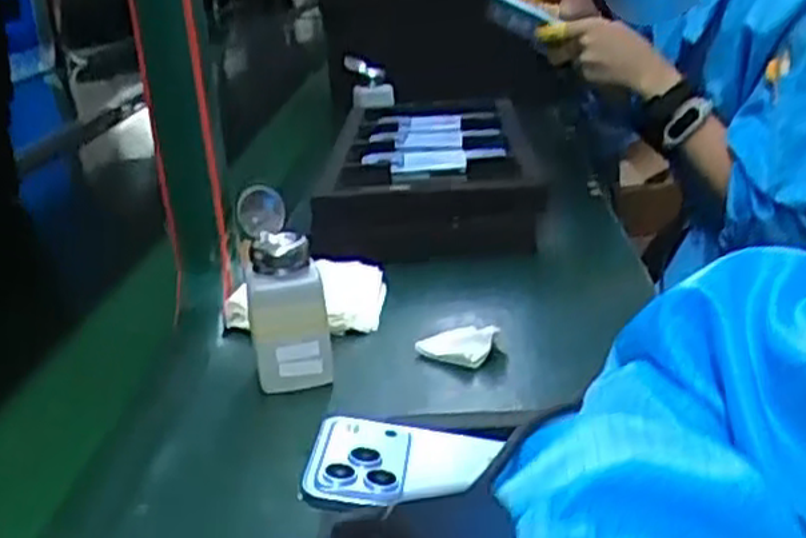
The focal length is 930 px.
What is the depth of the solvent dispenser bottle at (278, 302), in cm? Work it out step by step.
Opposite edges: (266, 184), (295, 392)
True size ≈ 14.4 cm
Size in the image = √((295 − 266)² + (392 − 184)²) = 210 px
Distance = focal length × true size / size in the image = 930 × 14.4 / 210 = 63.8 cm
